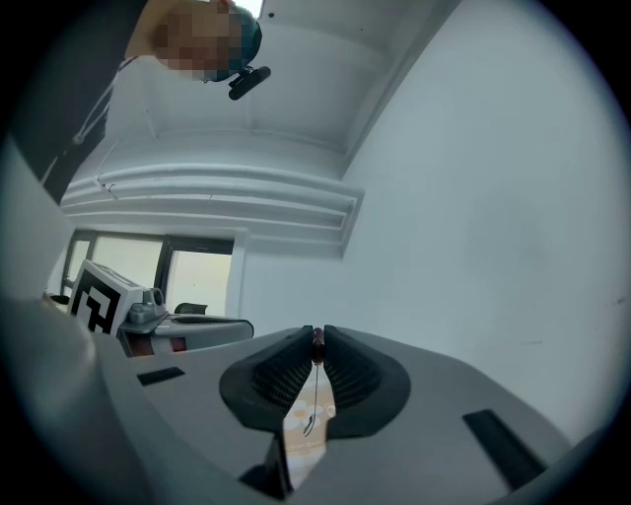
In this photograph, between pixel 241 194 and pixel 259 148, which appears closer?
pixel 241 194

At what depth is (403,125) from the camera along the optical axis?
0.673 m

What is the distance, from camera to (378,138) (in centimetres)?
95.6

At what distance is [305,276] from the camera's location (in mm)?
1388

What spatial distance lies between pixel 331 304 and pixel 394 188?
1.092 meters

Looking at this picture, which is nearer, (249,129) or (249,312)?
(249,312)

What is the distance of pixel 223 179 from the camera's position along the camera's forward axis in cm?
110.0

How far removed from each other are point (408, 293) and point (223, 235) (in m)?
1.683

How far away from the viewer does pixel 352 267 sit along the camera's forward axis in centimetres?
128.4

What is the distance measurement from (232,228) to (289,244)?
59.6 centimetres

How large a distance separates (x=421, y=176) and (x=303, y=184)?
810 mm

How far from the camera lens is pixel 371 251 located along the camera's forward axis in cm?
102.3

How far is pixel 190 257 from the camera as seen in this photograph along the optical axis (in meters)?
1.416

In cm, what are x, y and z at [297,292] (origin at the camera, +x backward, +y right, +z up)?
(-132.3, -17.7, -37.2)

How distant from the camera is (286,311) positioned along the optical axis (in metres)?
1.249

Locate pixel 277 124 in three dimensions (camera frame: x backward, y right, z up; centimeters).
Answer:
(-167.1, -54.6, 177.5)

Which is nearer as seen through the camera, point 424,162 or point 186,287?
point 424,162
